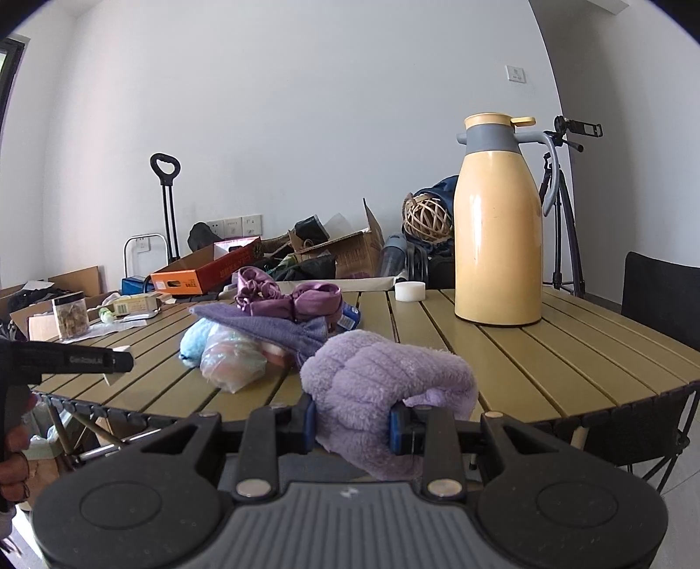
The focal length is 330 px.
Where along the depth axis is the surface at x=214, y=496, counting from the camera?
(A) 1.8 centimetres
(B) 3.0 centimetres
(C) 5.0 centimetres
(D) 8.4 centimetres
(C)
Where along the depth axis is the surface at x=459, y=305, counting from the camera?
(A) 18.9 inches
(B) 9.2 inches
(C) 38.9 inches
(A)
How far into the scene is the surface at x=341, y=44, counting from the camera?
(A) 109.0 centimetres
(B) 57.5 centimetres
(A)
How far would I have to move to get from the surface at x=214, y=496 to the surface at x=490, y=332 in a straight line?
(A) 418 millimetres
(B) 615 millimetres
(A)
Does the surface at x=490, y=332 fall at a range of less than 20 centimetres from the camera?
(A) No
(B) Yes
(A)
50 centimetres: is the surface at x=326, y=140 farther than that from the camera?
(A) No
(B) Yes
(B)
